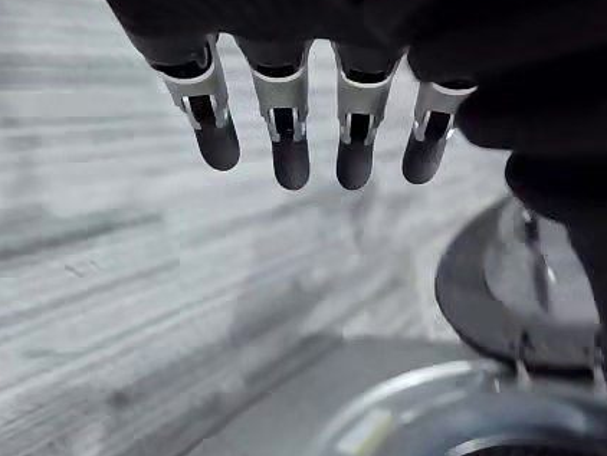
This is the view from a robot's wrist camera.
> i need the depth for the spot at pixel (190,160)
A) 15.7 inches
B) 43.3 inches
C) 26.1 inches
C)
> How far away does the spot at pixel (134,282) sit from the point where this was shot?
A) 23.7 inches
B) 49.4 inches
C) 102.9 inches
A)
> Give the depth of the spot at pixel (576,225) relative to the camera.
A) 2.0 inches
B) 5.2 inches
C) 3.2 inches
C)
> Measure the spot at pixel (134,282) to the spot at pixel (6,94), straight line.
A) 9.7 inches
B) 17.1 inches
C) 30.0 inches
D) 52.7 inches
A)
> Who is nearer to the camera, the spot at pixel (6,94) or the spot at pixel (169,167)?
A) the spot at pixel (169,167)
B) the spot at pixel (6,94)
B)
